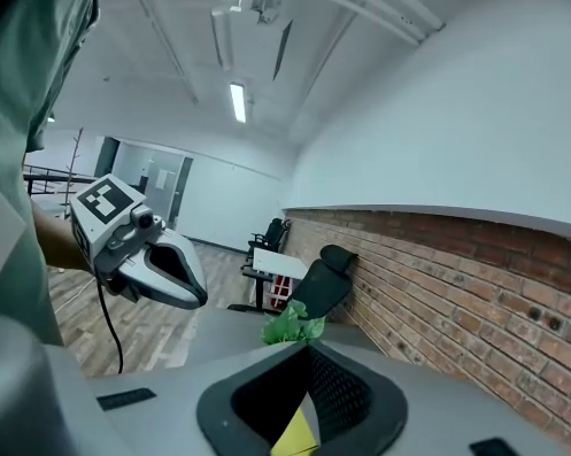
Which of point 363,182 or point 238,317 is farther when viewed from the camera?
point 363,182

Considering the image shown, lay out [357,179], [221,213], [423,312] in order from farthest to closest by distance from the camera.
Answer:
[221,213] → [357,179] → [423,312]

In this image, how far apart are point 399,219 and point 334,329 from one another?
65.8 cm

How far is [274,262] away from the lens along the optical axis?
169.7cm

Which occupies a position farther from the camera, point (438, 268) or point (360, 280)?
point (360, 280)

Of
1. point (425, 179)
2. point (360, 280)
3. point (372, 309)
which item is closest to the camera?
point (425, 179)

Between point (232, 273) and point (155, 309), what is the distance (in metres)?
1.575

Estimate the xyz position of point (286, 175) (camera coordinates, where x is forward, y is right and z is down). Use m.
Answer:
(4.420, 0.017, -1.338)

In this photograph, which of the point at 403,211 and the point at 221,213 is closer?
the point at 403,211

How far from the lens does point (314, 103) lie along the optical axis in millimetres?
2565

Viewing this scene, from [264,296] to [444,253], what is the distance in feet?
7.272

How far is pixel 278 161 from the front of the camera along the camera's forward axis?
4.352 meters

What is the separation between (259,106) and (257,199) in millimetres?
2061

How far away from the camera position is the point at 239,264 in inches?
139.99

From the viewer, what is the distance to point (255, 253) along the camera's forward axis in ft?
6.047

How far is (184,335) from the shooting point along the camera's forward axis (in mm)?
1233

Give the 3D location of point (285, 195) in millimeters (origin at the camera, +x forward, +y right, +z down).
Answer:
(4397, -6, -805)

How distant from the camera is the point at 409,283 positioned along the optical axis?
0.625m

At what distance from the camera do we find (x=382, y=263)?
83.2 centimetres

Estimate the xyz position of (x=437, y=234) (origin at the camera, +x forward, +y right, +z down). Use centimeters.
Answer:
(56.7, 61.9, 0.8)

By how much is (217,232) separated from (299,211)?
90.43 inches

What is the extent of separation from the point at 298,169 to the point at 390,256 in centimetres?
324.0

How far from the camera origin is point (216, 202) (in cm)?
421.3
